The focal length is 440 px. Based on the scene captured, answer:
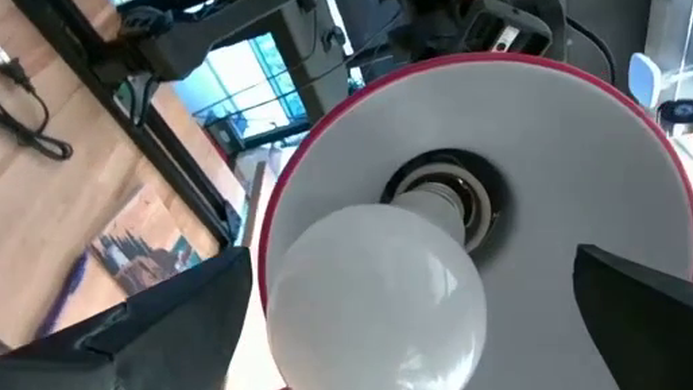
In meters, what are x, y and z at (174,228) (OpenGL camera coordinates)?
(-0.278, -0.055, -0.726)

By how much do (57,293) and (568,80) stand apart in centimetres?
55.6

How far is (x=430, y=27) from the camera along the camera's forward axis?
377 mm

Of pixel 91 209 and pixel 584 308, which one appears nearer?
pixel 584 308

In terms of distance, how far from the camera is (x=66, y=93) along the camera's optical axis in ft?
1.946

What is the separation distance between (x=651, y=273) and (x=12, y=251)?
0.556 meters

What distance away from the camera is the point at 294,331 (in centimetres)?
9.0

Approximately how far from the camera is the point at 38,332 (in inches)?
18.36

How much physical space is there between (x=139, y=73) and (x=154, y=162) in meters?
0.150

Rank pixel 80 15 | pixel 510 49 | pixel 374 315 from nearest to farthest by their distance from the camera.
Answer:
1. pixel 374 315
2. pixel 510 49
3. pixel 80 15

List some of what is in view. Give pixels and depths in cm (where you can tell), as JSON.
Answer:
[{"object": "socket", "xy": [483, 207]}, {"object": "white lightbulb", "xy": [378, 300], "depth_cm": 8.7}]

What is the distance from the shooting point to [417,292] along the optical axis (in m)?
0.087

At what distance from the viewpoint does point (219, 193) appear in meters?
0.880

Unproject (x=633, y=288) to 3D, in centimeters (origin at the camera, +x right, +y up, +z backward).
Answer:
(5.5, -1.8, -8.0)

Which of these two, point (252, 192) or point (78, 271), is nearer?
point (78, 271)

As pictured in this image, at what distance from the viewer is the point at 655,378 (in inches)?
2.96

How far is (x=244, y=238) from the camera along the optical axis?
0.936 metres

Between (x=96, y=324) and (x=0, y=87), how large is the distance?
57.2 cm
